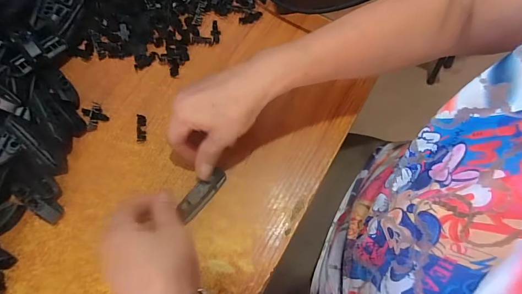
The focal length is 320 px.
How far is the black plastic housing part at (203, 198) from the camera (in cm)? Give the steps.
Edges: (222, 169), (180, 218)
Actual span ≈ 7.2 cm
Span in pixels = √((222 − 180)² + (218 − 169)²) = 65 px
Depth = focal length × actual span ÷ span in pixels = 320 × 7.2 ÷ 65 = 35.4 cm
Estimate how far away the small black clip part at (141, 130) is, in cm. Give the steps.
Edges: (141, 114), (141, 142)
Actual span ≈ 3.4 cm
Span in pixels = 142 − 114 = 28 px
Depth = focal length × actual span ÷ span in pixels = 320 × 3.4 ÷ 28 = 38.9 cm
